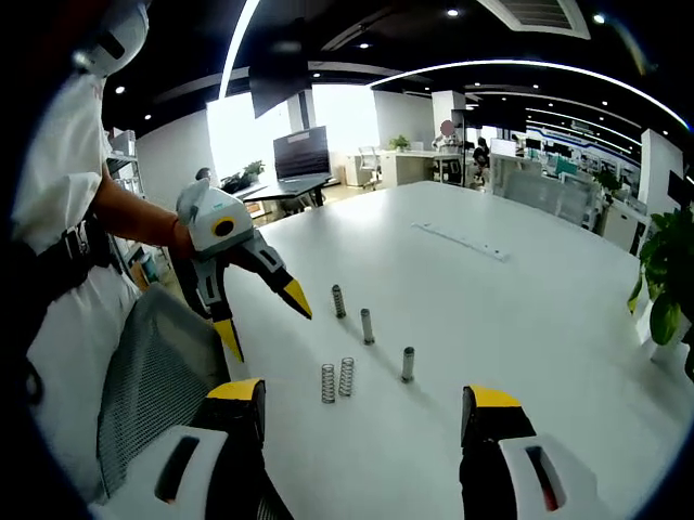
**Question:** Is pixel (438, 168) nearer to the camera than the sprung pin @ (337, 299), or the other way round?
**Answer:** Closer: the sprung pin @ (337, 299)

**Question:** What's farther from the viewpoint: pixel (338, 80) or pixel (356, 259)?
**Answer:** Pixel (338, 80) is deeper.

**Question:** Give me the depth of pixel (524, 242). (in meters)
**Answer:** Maybe 0.52 metres.

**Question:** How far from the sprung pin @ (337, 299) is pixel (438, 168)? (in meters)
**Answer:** Close to 4.34 metres.

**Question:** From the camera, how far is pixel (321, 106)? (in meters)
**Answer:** About 3.68 metres from the camera.

